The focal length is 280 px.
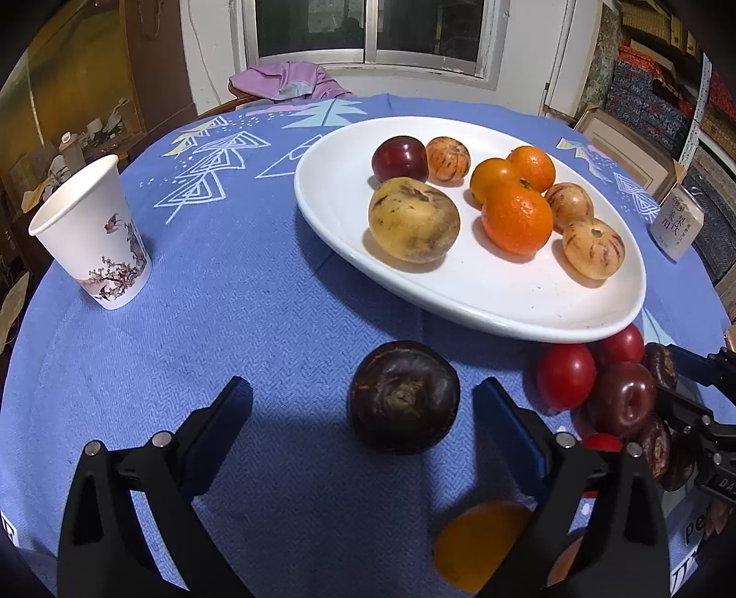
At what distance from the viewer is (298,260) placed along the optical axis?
0.521ft

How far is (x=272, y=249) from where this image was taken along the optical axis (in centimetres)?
16.4

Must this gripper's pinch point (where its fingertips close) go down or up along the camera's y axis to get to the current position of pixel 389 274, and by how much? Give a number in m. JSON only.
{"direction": "up", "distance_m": 0.045}

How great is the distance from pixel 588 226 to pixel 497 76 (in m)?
1.343

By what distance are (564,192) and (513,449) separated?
180 millimetres

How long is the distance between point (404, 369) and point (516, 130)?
444 millimetres

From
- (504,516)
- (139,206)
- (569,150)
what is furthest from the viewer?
(569,150)

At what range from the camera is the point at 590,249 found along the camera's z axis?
12.6 centimetres

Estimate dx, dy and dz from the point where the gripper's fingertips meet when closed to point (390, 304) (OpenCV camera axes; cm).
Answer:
(1.4, -3.4, 1.0)

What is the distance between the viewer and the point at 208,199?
0.203 metres

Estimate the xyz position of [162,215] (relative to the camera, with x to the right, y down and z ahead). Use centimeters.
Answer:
(-17.6, -7.7, 19.3)

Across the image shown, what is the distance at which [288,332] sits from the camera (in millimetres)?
130

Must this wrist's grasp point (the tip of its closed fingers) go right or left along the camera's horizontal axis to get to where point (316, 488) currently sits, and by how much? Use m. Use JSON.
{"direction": "left", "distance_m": 0.018}

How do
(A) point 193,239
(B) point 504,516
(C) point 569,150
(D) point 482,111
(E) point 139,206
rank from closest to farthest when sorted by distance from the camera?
1. (B) point 504,516
2. (A) point 193,239
3. (E) point 139,206
4. (C) point 569,150
5. (D) point 482,111

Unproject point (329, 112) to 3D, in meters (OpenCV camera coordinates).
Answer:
(-0.046, -0.258, 0.319)

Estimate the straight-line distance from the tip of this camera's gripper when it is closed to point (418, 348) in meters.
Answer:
0.040

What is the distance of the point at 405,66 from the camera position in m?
0.933

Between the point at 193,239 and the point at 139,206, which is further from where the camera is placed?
the point at 139,206

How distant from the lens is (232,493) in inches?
3.33

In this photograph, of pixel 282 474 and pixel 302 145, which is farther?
pixel 302 145

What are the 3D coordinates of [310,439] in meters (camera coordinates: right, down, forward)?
(-0.021, 0.054, 0.102)

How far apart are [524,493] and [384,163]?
18.9cm

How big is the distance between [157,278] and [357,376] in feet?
0.494

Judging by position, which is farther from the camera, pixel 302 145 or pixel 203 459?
pixel 302 145

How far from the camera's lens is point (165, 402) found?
0.342ft

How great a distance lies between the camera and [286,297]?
0.468 feet

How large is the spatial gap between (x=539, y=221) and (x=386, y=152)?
0.105 m
